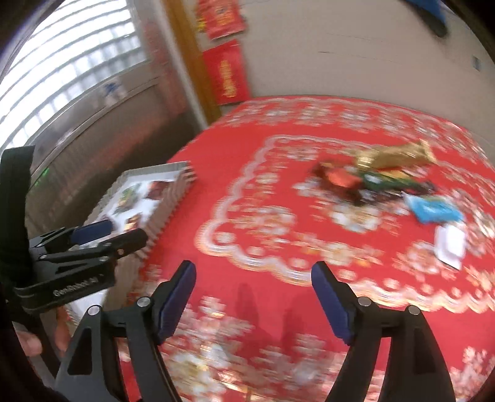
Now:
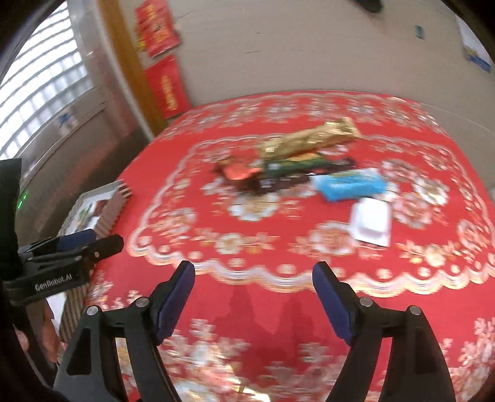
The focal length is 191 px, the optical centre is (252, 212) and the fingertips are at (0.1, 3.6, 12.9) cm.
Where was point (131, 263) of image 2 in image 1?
[205, 263]
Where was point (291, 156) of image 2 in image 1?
[382, 170]
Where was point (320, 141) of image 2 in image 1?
[405, 160]
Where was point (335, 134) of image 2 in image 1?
[419, 156]
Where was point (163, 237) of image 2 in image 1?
[251, 236]
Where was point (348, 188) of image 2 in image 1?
[438, 213]
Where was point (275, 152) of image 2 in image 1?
[371, 164]
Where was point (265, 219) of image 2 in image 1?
[370, 232]
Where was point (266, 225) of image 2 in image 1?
[371, 238]
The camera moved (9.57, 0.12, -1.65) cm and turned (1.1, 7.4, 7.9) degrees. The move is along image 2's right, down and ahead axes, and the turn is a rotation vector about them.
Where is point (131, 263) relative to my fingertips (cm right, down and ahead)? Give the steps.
Same point in image 1: (205, 263)
Lens distortion: too large to triangulate
Estimated depth ≈ 22.0 cm
Right of the camera ≈ -16.8 cm
Down from the camera ≈ 7.1 cm
Offset = (right, down, depth) - fingertips = (-16.8, 7.1, 22.0) - (0.1, 3.6, 12.9) = (-16.9, 3.5, 9.1) cm
Is that point where the fingertips would close? no
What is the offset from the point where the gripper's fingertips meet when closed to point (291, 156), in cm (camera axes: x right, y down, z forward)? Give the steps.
Same point in image 1: (382, 170)
Lens distortion: too large to triangulate
Estimated depth ≈ 28.1 cm
Right of the camera ≈ 6.1 cm
Down from the camera ≈ -8.7 cm
Offset = (right, down, depth) - fingertips = (6.1, -8.7, 28.1) - (0.1, 3.6, 12.9) = (6.0, -12.3, 15.2) cm
Is that point where the fingertips would close? no
